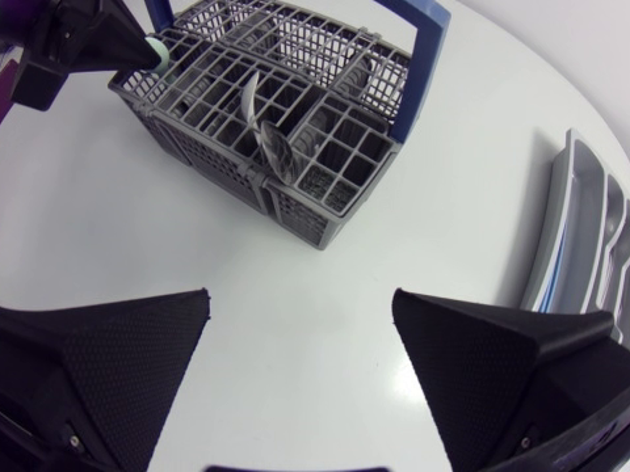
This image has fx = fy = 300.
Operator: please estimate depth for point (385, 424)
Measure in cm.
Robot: 24.4 centimetres
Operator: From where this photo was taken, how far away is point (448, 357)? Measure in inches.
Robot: 2.7 inches
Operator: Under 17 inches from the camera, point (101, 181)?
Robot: yes
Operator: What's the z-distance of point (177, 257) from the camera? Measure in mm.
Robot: 268 millimetres
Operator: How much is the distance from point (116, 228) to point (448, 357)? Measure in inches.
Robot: 12.6 inches
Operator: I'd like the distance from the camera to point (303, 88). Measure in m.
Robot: 0.181 metres
